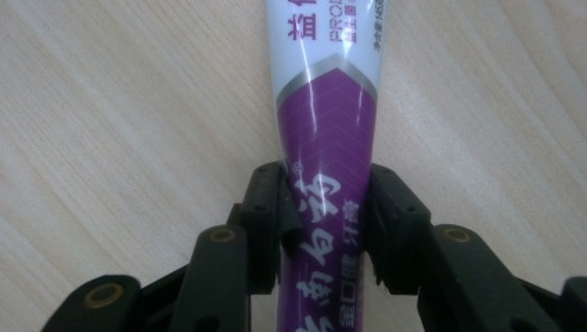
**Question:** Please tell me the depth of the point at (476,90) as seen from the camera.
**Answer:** 11.0 cm

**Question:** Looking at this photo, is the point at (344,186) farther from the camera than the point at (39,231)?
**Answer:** no

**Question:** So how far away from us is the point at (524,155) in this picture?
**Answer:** 11.2 cm

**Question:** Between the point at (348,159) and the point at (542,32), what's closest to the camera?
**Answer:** the point at (348,159)

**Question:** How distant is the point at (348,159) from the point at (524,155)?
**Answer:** 7.8 cm

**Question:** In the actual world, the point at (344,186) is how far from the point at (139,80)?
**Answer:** 8.7 cm

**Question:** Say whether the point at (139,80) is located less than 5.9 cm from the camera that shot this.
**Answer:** no

